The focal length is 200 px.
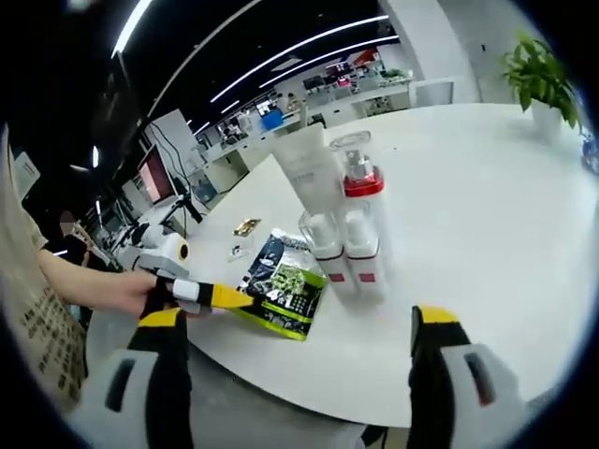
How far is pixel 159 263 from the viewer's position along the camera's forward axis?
21.5cm

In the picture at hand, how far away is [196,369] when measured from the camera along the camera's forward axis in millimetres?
209

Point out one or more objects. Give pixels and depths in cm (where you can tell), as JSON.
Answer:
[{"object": "potted plant", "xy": [534, 75]}, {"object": "tall white tube", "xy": [309, 168], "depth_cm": 18.4}, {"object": "sachet", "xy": [286, 282], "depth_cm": 25.1}, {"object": "red collar", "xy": [358, 182], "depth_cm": 16.5}]

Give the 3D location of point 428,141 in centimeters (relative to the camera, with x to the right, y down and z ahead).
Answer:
(37.5, -23.4, 44.0)

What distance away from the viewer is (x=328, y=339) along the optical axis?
190 mm

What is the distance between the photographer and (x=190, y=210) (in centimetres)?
84.2

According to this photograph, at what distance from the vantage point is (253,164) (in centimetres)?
303.3

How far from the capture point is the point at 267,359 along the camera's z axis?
0.20 m

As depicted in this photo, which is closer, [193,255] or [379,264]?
[379,264]

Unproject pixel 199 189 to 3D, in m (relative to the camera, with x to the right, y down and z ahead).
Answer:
(-2.079, -0.714, 3.768)

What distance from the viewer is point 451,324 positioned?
0.06 meters

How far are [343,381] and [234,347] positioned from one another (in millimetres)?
159

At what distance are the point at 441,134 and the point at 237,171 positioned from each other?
3.93 meters

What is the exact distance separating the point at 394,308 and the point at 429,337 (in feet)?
0.45

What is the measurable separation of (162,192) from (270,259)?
2.304ft

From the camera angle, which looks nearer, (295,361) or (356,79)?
(295,361)

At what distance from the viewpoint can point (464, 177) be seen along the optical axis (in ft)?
0.89

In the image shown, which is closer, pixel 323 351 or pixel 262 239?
pixel 323 351
